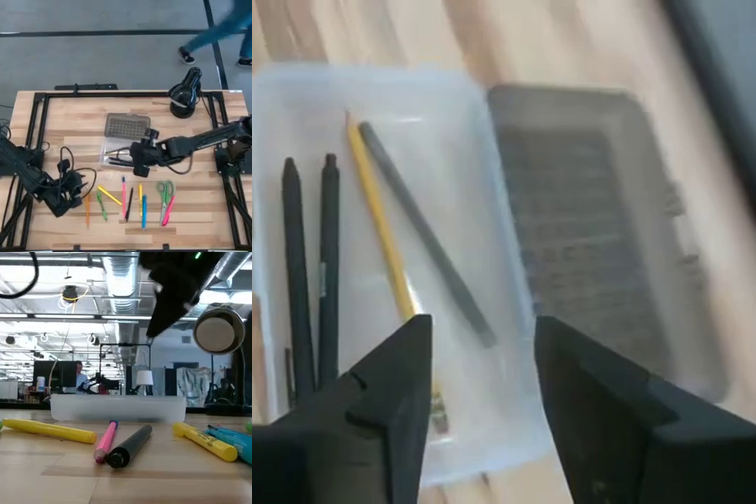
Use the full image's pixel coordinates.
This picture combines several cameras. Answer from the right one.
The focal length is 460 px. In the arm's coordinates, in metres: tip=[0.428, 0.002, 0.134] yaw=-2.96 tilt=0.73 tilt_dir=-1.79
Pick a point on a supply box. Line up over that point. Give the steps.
Supply box: pixel (285, 150)
Going straight down, the gripper lands at: (370, 368)
Gap right in the image ≈ -0.056 m
Gap up in the image ≈ 0.118 m
Image right, in the arm's axes = (cos(yaw), sin(yaw)) = (cos(-2.96), sin(-2.96)) = (-0.984, -0.181)
Image up, in the arm's axes = (-sin(yaw), cos(yaw)) = (0.181, -0.984)
Move = gap right × image right + gap up × image up = -0.056 × (-0.984, -0.181) + 0.118 × (0.181, -0.984) = (0.076, -0.106) m
Target = tip + move = (0.428, 0.002) + (0.076, -0.106) = (0.504, -0.104) m
Distance to move = √(0.076² + (-0.106)²) = 0.130 m
Lined up before the move (within 0.02 m)? 0.130 ≥ 0.02, so no
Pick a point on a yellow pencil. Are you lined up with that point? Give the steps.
Yellow pencil: pixel (378, 223)
Going straight down, the gripper lands at: (370, 368)
Gap right in the image ≈ -0.001 m
Gap up in the image ≈ 0.078 m
Image right, in the arm's axes = (cos(yaw), sin(yaw)) = (cos(-2.96), sin(-2.96)) = (-0.984, -0.181)
Image up, in the arm's axes = (-sin(yaw), cos(yaw)) = (0.181, -0.984)
Move = gap right × image right + gap up × image up = -0.001 × (-0.984, -0.181) + 0.078 × (0.181, -0.984) = (0.015, -0.077) m
Target = tip + move = (0.428, 0.002) + (0.015, -0.077) = (0.443, -0.075) m
Distance to move = √(0.015² + (-0.077)²) = 0.078 m
Lined up (within 0.02 m)? 0.078 ≥ 0.02, so no
